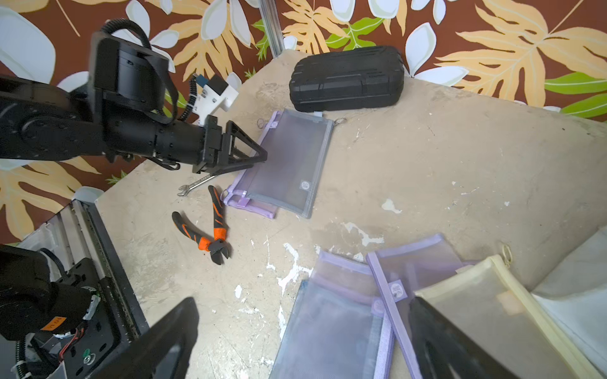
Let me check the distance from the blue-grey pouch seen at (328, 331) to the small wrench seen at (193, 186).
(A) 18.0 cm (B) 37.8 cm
B
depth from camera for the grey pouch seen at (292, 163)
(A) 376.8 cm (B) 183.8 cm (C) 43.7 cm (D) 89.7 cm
C
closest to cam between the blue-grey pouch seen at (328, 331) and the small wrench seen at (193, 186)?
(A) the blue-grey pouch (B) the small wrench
A
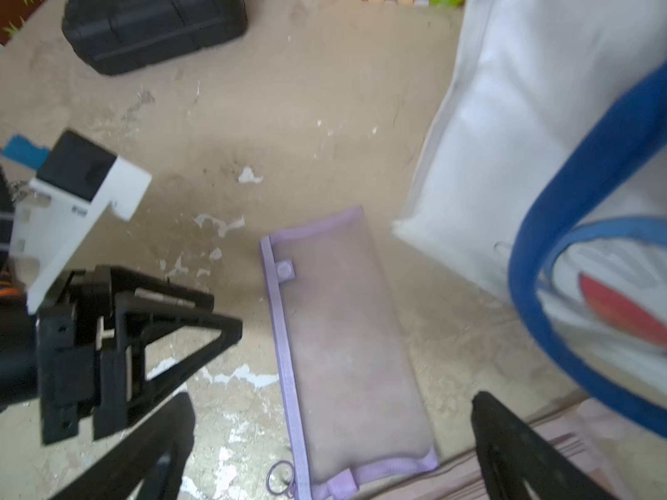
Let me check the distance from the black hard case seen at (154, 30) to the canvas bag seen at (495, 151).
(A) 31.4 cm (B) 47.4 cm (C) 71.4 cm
B
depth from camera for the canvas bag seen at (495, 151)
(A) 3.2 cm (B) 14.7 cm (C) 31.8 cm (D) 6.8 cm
B
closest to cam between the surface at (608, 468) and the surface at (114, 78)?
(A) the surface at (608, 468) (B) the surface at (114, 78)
A
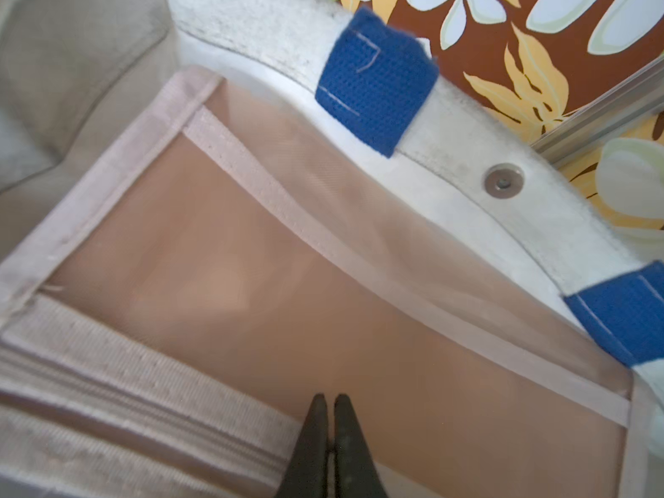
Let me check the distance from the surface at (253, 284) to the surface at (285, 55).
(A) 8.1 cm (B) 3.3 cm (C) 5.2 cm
A
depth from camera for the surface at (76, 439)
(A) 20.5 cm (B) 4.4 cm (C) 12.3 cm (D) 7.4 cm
D
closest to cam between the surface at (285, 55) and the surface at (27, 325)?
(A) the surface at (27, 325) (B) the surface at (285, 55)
A
